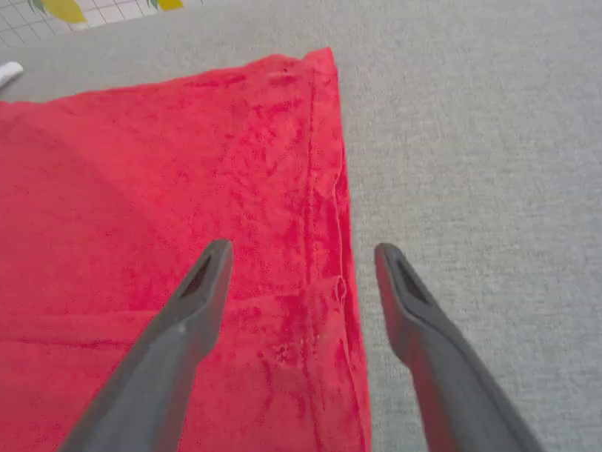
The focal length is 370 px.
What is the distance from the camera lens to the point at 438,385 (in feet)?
0.228

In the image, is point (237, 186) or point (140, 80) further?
point (140, 80)

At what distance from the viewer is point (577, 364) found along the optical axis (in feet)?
0.450

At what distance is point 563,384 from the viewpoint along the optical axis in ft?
0.442

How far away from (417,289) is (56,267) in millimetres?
184

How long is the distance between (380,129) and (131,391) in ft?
0.588

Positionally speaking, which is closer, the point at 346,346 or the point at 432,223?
the point at 346,346

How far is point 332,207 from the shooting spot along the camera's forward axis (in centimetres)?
17.7

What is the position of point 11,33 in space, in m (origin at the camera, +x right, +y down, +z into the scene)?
(-0.737, -0.490, 0.874)

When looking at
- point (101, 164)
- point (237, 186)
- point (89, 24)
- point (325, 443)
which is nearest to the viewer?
point (325, 443)

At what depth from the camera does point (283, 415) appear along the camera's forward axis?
0.135 meters

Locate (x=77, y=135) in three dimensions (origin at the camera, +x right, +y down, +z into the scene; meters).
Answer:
(-0.150, -0.061, 0.238)

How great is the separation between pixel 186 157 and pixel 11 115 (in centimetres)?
16.5

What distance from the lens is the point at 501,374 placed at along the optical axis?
139 millimetres

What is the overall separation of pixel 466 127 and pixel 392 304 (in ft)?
0.471

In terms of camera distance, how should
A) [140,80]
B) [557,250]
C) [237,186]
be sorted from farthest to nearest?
[140,80]
[237,186]
[557,250]

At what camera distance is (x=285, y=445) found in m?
0.130

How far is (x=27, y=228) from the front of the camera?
0.671 feet

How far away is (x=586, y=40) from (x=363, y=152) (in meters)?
0.163

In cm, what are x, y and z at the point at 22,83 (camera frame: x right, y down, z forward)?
(-24.9, -12.8, 31.1)

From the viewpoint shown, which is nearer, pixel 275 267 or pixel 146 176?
pixel 275 267

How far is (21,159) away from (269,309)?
0.211 metres

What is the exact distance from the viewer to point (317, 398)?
13.3cm
